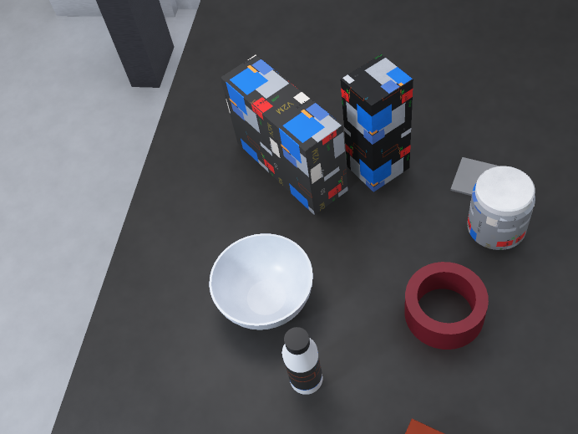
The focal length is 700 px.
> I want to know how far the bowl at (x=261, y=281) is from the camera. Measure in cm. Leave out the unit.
103
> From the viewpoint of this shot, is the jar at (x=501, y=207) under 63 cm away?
No
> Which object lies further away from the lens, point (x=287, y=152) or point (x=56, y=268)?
point (x=56, y=268)
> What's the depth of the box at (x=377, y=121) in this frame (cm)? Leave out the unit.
98
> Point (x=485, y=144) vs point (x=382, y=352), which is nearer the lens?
point (x=382, y=352)
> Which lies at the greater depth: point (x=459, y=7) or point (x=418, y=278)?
point (x=459, y=7)
